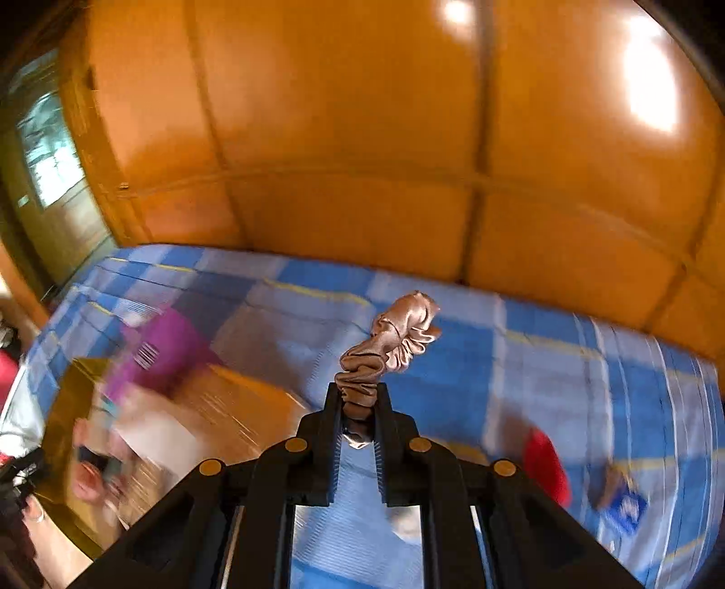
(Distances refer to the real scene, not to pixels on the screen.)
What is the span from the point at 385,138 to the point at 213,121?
27.1cm

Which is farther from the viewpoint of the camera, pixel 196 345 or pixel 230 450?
pixel 196 345

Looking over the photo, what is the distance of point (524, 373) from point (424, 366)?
0.127 metres

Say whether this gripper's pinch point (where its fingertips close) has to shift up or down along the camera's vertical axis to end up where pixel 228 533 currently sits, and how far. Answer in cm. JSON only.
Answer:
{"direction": "down", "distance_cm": 2.0}

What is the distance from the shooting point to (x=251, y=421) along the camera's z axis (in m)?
0.168

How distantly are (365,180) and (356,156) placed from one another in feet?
0.117

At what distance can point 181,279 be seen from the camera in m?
0.455

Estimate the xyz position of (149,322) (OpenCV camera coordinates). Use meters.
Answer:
(-0.174, 0.005, 0.188)

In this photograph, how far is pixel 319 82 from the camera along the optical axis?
0.243 meters

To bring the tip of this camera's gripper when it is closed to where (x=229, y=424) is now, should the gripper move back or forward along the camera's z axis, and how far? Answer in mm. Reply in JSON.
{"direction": "forward", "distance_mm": 35}

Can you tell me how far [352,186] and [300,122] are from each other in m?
0.115

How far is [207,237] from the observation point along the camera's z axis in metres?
0.518

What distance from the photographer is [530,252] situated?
12.77 inches

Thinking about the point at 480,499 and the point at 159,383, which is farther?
the point at 159,383

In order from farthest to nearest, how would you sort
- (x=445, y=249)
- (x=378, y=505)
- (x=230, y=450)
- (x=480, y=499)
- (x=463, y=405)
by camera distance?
(x=445, y=249)
(x=463, y=405)
(x=378, y=505)
(x=230, y=450)
(x=480, y=499)

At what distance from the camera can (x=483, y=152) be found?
25.5 cm

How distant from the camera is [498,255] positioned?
350 mm

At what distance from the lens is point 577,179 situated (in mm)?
223

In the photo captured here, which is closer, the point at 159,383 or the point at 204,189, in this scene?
the point at 159,383

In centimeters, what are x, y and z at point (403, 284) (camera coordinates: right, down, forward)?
(6.7, -4.6, 39.4)

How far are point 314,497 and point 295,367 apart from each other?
0.258 meters

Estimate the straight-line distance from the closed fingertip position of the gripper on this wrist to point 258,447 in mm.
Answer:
82

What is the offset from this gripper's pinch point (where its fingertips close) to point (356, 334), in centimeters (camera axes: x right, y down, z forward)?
(-0.1, -1.5, 21.1)

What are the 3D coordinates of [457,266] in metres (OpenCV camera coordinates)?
(0.151, -0.074, 0.390)

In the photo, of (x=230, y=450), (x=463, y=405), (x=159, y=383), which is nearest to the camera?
(x=230, y=450)

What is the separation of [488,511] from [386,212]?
1.192ft

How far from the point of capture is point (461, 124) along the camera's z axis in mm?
239
